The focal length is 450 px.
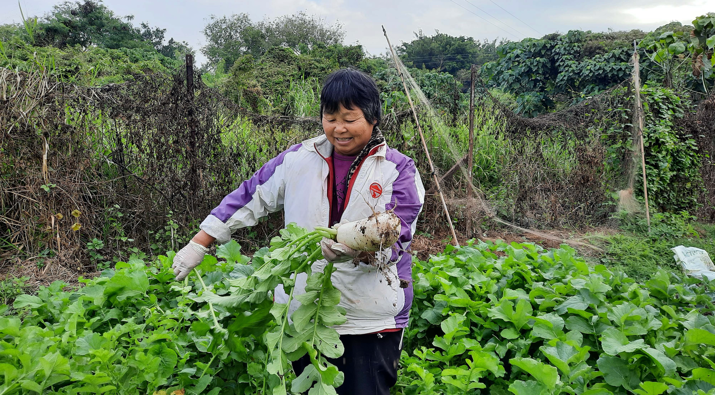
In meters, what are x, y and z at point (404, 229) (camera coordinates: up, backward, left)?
(-0.12, -1.74, -0.18)

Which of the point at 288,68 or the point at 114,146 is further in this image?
the point at 288,68

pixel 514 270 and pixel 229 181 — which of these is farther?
pixel 229 181

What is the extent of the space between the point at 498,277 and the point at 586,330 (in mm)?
798

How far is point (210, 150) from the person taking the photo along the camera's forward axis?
487 centimetres

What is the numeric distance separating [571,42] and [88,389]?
15600 mm

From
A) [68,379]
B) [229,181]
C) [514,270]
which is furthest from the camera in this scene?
[229,181]

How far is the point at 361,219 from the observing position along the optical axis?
5.49 feet

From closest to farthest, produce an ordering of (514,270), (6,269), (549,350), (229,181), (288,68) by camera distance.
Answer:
1. (549,350)
2. (514,270)
3. (6,269)
4. (229,181)
5. (288,68)

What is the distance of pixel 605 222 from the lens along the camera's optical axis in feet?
22.9

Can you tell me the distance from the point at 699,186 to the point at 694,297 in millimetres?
6124

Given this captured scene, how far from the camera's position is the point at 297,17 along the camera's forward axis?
3422 centimetres

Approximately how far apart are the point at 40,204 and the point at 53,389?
118 inches

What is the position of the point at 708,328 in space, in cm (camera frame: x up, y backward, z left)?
(-62, -212, -167)

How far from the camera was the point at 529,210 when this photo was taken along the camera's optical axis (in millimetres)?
6773

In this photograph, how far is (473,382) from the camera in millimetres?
1933

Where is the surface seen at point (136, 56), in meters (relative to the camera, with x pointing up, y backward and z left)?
(6.62, -20.95, 10.35)

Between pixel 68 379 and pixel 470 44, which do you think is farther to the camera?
pixel 470 44

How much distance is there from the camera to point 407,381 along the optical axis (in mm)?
2365

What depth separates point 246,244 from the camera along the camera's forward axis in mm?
4895

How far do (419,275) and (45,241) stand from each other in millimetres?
3514

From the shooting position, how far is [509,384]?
7.14 ft

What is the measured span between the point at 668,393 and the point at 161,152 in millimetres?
4500
